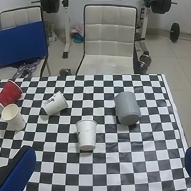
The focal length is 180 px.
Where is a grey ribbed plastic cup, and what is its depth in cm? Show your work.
Pixel: (127, 108)
Opposite edges: (121, 92), (132, 124)
Size in pixels = √((132 − 121)² + (124 − 92)²) = 34 px
Real size ≈ 12.5 cm
Depth = focal length × real size ÷ size in pixels = 180 × 12.5 ÷ 34 = 66.2 cm
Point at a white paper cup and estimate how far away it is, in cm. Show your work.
Pixel: (86, 138)
Opposite edges: (86, 119), (86, 151)
Size in pixels = 151 − 119 = 32 px
Real size ≈ 10.8 cm
Depth = focal length × real size ÷ size in pixels = 180 × 10.8 ÷ 32 = 60.8 cm
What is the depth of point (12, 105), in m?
0.587
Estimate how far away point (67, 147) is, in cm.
58.9
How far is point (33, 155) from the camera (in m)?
0.105
